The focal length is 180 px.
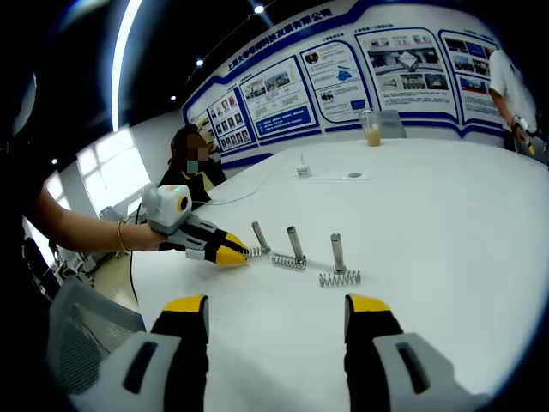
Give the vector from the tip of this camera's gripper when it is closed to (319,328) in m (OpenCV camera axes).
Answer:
(0.040, 0.060, 0.033)

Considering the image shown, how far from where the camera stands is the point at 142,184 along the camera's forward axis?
11.895 ft

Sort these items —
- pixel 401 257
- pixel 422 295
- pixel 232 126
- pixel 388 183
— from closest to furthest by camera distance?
pixel 422 295
pixel 401 257
pixel 388 183
pixel 232 126

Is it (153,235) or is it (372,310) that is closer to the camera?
(372,310)

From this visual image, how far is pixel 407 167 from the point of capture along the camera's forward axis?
16.62 inches

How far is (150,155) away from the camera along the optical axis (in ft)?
12.022

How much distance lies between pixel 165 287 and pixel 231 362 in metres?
0.226

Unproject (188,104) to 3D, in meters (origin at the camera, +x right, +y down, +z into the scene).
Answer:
(-2.269, -2.747, 3.578)

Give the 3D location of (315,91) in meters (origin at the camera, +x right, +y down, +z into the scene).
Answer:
(0.478, -1.532, 1.881)

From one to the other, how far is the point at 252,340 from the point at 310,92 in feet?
8.129

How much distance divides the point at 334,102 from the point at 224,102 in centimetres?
213.8

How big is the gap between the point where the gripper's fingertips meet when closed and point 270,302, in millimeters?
100

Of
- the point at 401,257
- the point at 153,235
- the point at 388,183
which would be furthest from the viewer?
the point at 388,183

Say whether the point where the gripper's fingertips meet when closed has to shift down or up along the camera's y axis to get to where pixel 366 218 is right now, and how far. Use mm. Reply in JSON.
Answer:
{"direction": "up", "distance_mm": 51}

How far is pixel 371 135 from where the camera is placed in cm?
69.1

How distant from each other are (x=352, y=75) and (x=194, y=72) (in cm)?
333.1

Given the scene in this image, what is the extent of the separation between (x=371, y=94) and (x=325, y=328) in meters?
2.204

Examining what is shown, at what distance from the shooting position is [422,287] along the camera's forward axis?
0.144 metres

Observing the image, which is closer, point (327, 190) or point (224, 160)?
point (327, 190)

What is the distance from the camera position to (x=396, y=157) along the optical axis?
1.714 ft

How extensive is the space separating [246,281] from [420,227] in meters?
0.290

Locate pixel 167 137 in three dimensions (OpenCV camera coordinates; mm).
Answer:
(-2965, -2012, 3916)

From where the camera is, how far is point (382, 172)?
1.457 ft

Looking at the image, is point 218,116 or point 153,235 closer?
point 153,235

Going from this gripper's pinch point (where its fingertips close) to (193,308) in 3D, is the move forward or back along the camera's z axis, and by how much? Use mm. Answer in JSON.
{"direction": "back", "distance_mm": 44}

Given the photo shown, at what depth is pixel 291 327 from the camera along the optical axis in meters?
0.169

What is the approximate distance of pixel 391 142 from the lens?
2.343 feet
